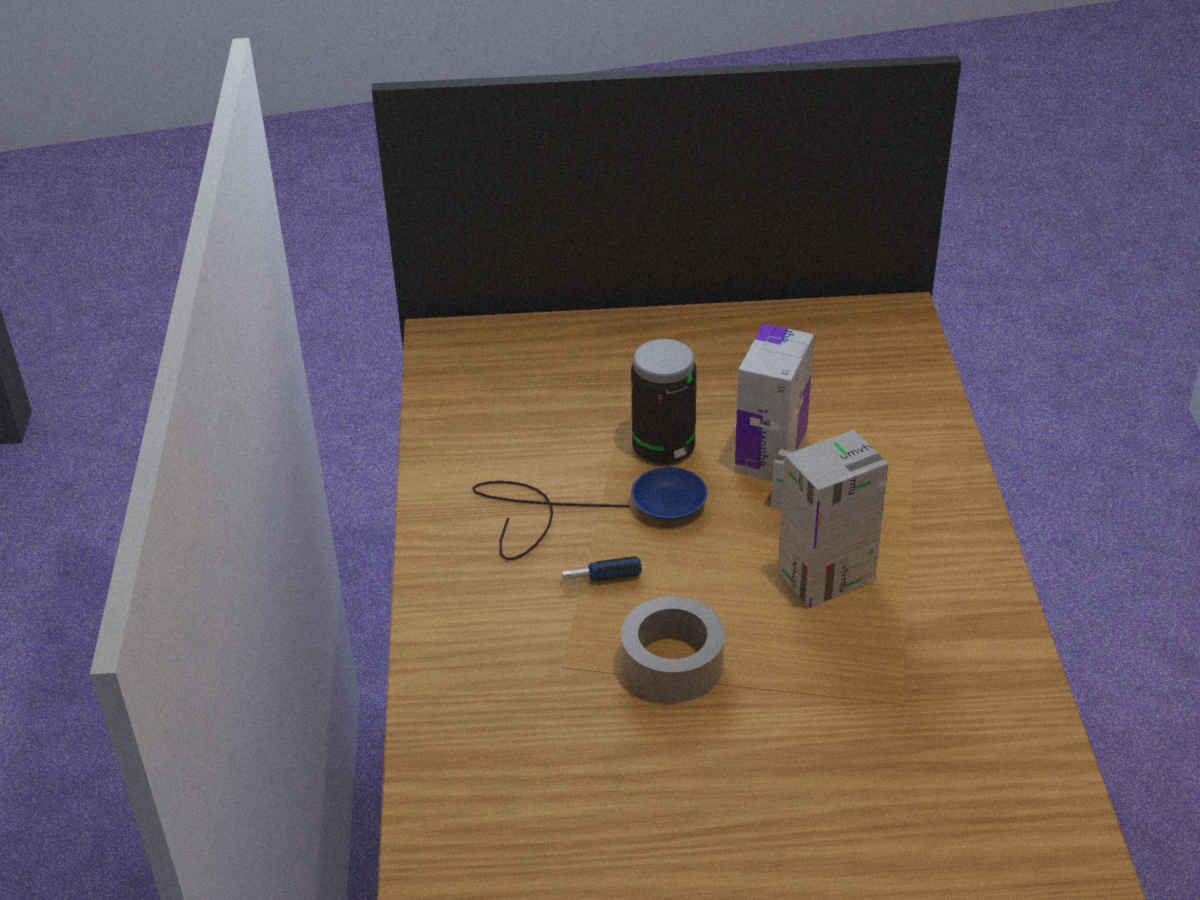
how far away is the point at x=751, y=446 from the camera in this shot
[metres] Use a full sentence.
The point at x=751, y=446 lies at roughly 2.12 m from the camera.
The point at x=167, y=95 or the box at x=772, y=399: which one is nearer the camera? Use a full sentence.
The nearer to the camera, of the point at x=167, y=95 and the box at x=772, y=399, is the box at x=772, y=399.
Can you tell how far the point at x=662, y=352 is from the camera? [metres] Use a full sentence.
Measured from the camera, the point at x=662, y=352 is 2.11 m away.
